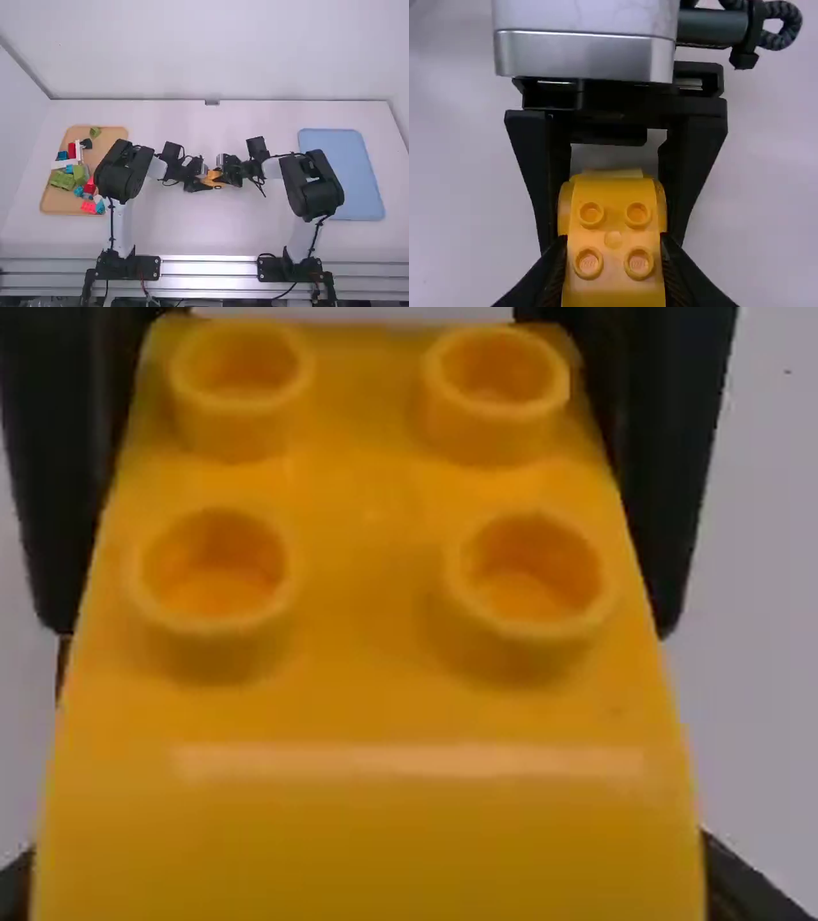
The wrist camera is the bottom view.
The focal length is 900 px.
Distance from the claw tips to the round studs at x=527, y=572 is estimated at 0.05 m.
